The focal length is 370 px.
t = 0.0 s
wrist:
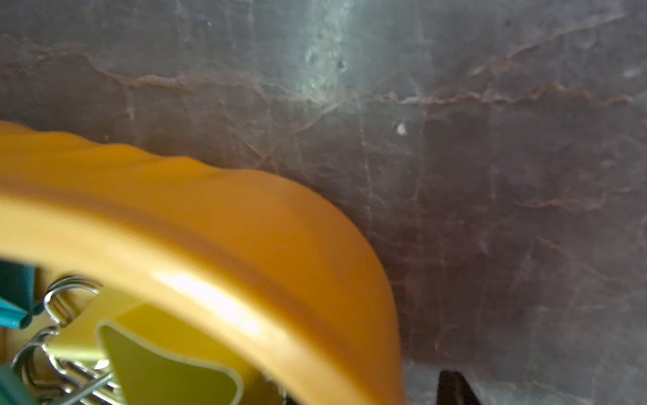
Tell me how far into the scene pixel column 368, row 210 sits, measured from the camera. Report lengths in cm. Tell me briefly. About 10.1cm from the camera.
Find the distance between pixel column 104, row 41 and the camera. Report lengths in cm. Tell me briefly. Around 10.7cm.
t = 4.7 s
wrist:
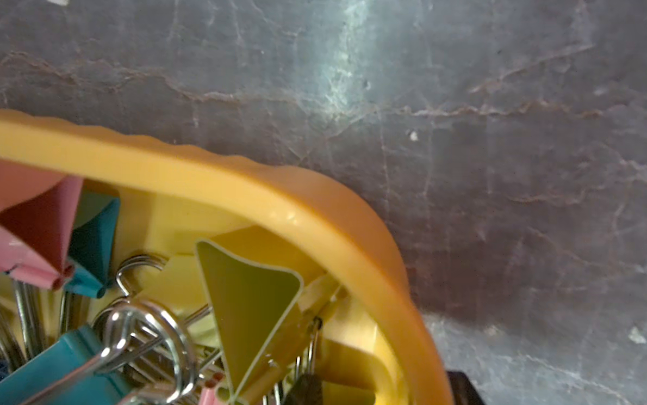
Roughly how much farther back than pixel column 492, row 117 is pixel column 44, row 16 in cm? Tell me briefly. by 3.4cm
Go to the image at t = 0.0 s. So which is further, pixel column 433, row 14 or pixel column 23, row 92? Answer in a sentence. It's pixel column 23, row 92.
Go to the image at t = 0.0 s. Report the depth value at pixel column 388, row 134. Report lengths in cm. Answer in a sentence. The depth is 9.4cm.
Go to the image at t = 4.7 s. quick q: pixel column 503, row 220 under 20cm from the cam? Yes
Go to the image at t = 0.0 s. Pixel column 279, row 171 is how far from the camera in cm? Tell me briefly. 10.5cm or so.
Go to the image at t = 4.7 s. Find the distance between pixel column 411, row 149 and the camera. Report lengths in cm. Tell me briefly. Roughly 11.5cm.
